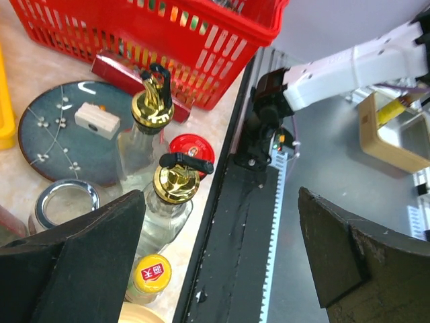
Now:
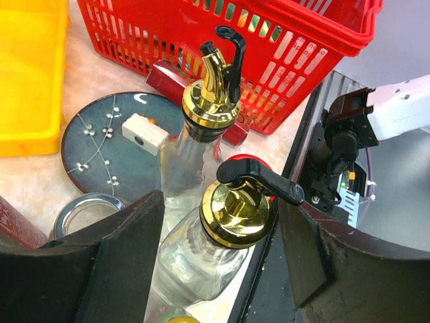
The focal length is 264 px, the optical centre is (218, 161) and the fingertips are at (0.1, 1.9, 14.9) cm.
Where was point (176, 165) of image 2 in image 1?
[132, 152]
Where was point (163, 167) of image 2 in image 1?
[122, 153]
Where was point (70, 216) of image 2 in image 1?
[46, 201]
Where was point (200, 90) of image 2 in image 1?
[143, 101]
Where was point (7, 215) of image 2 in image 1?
out of view
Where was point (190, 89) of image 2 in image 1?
[136, 99]
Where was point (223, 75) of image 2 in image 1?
[158, 92]
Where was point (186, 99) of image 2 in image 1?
[133, 106]
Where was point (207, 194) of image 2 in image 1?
[156, 172]
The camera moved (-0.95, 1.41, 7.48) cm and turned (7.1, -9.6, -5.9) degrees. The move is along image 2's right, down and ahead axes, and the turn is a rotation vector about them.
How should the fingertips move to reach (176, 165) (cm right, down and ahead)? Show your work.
Match in image 1: (132, 152)
Lens distortion: small
Without the rotation = (132, 152) rotated by (-7.1, 9.6, 5.9) degrees = (178, 178)
Shift in y = 178 - 165 = 13 px
Pixels from centre = 178 - 161 = 17 px
Depth = (focal length * move down - pixels from centre * move ahead) / shift = (264 * 1.41 - 17 * 7.48) / 13 = (372.24 - 127.16) / 13 = 245.08 / 13 = 18.9 cm
Right of the camera = (x - centre x) * depth / focal length = (176 - 218) * 18.9 / 264 = -3.0 cm
Down from the camera = (y - centre y) * depth / focal length = (165 - 161) * 18.9 / 264 = 0.3 cm
From the fingertips = (right, down, depth) - fingertips = (-3.0, 0.3, 18.9) - (0.1, 1.9, 14.9) = (-3.1, -1.6, 4.0) cm
If I closed now, would that point be between the fingertips? no
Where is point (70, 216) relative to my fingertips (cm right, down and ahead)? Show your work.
Match in image 1: (46, 201)
Lens distortion: small
Without the rotation = (46, 201) rotated by (-7.1, 9.6, 5.9) degrees = (96, 215)
Shift in x = 96 - 70 = 26 px
Pixels from centre = 96 - 218 = -122 px
Depth = (focal length * move right - pixels from centre * move ahead) / shift = (264 * (-0.95) - (-122) * 7.48) / 26 = (-250.8 - (-912.56)) / 26 = 661.76 / 26 = 25.5 cm
Right of the camera ~ -14.5 cm
Down from the camera ~ 5.3 cm
From the fingertips = (right, down, depth) - fingertips = (-14.5, 5.3, 25.5) - (0.1, 1.9, 14.9) = (-14.6, 3.4, 10.6) cm
If I closed now, would that point be between the fingertips? no
